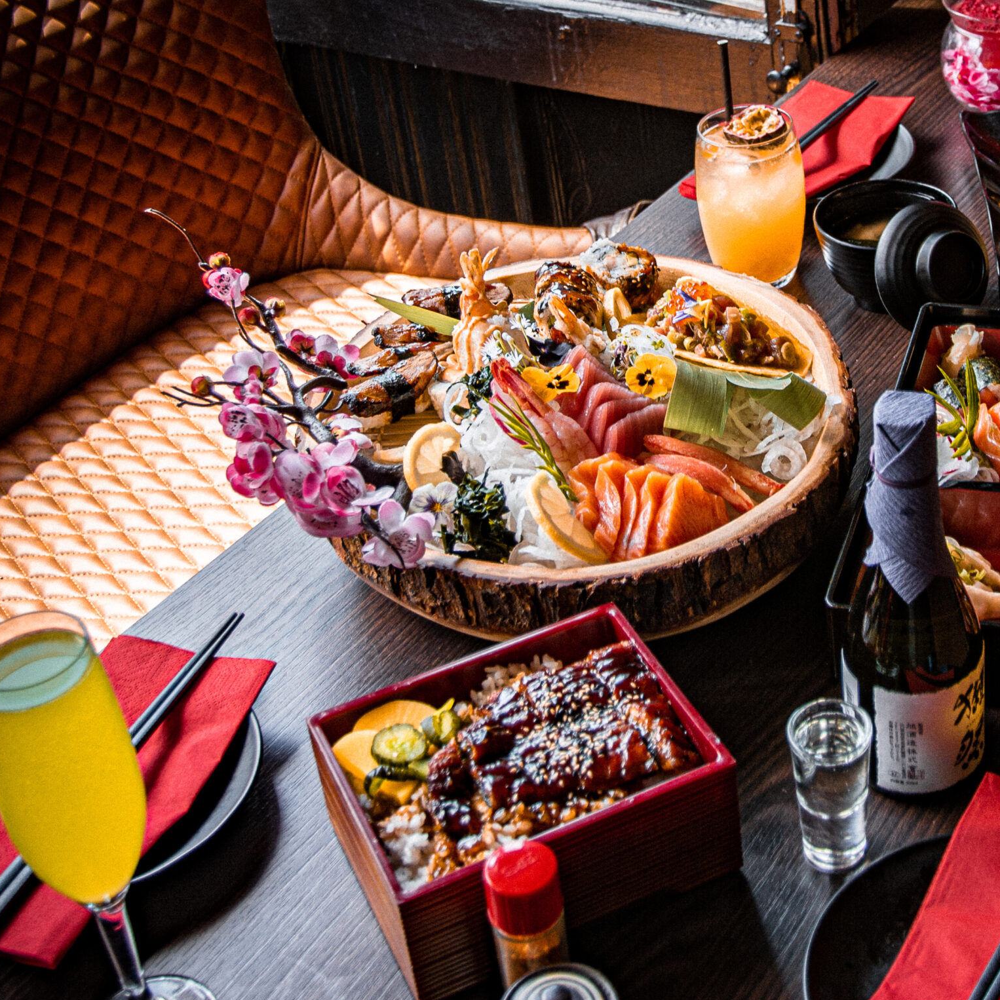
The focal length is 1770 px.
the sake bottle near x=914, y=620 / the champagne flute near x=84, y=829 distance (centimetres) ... 32.6
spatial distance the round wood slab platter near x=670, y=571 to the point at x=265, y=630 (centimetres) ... 21.8
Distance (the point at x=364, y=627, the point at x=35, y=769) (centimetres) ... 26.4
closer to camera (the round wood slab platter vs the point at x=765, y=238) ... round wood slab platter
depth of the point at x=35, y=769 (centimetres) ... 61.8
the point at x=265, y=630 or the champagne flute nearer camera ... champagne flute
